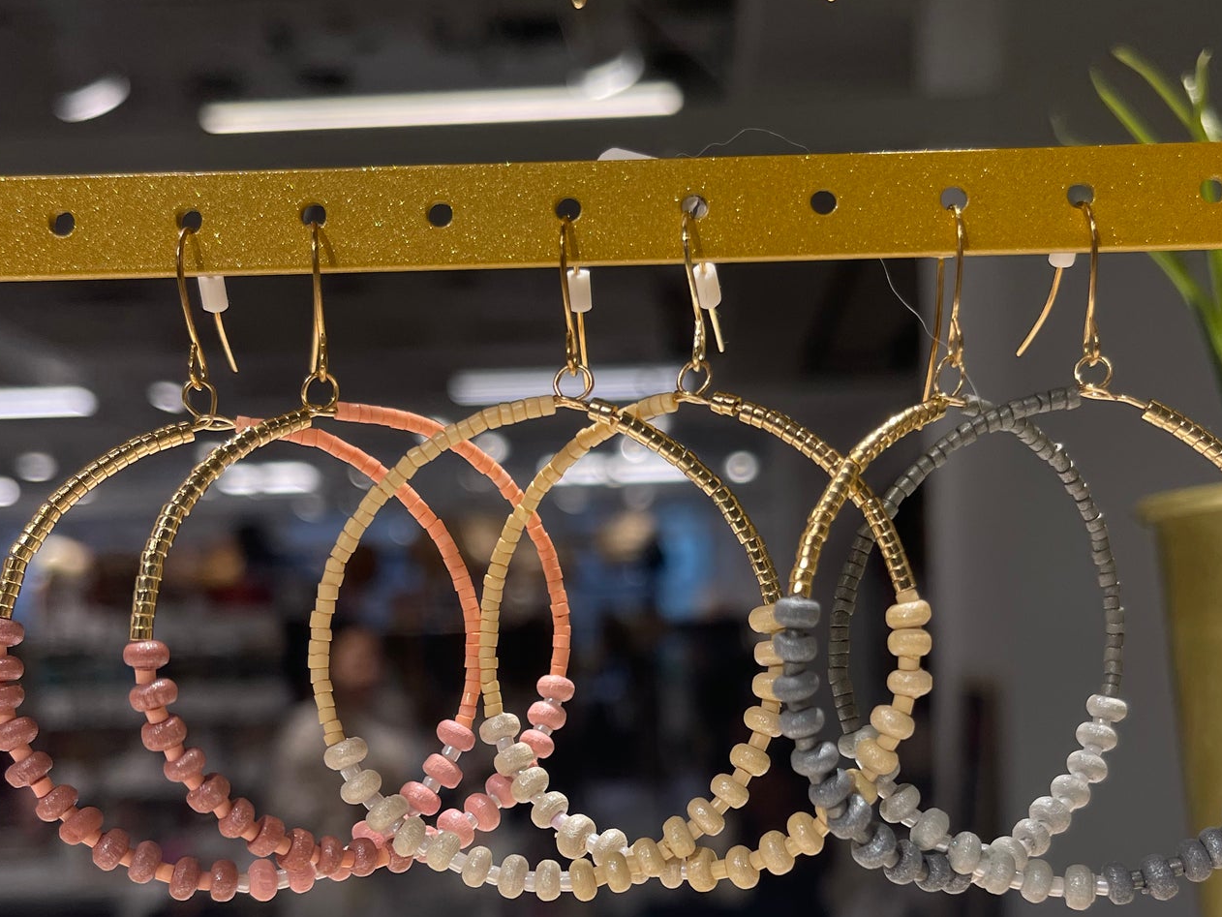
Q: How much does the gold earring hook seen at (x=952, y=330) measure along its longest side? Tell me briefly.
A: Estimated 1.9 cm.
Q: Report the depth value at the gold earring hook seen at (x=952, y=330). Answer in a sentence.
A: That's 20.3 cm.
